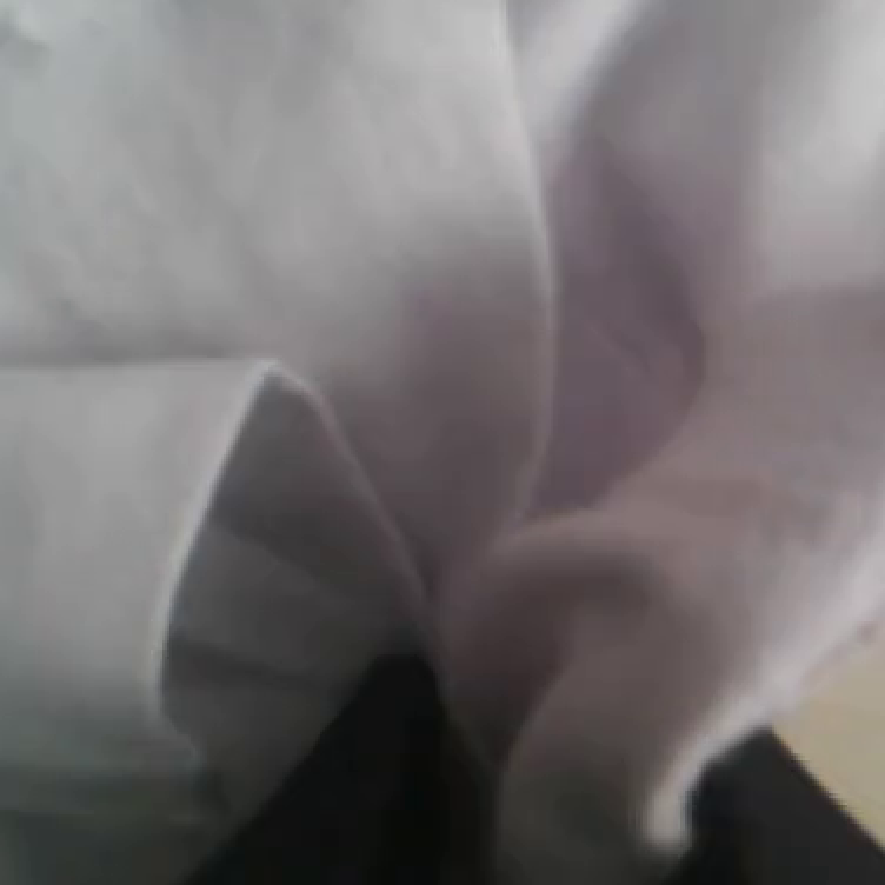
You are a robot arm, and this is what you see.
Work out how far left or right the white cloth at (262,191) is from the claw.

1.0 inches left, more or less.

